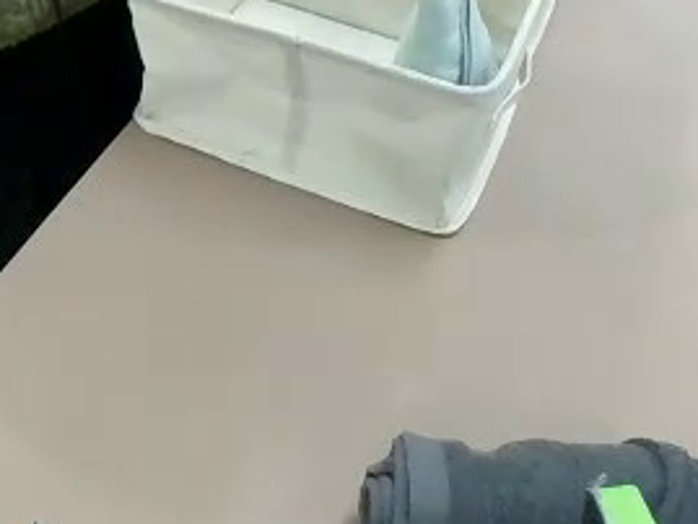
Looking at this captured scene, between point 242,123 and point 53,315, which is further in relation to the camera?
point 242,123

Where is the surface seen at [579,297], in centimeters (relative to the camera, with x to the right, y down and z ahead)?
(17.2, 2.6, 68.7)

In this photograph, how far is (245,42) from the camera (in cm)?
63.6

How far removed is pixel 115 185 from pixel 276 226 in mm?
127

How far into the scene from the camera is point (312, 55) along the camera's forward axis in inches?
24.49

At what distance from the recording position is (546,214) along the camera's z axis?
28.92 inches

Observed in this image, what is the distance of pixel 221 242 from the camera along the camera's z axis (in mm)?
675

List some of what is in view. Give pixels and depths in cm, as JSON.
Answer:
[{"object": "grey roll", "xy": [533, 509], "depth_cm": 49.0}]

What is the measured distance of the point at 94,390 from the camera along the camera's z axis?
583 mm

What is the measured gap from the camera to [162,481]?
0.552 m

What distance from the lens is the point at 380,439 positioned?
1.943 feet

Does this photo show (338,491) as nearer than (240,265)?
Yes

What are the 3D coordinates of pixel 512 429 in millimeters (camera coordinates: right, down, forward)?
(109, 109, 608)

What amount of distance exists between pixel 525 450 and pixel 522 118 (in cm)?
36.9

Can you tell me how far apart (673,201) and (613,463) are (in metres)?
0.323

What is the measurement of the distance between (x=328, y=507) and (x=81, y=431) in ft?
0.526

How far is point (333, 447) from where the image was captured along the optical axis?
584 millimetres
